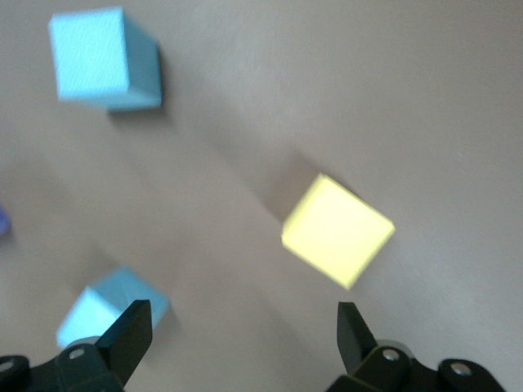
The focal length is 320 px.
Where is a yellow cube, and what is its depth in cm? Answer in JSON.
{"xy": [337, 230], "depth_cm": 23.8}
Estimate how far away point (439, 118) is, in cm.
27.6
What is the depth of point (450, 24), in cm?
26.5
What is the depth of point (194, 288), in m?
0.321
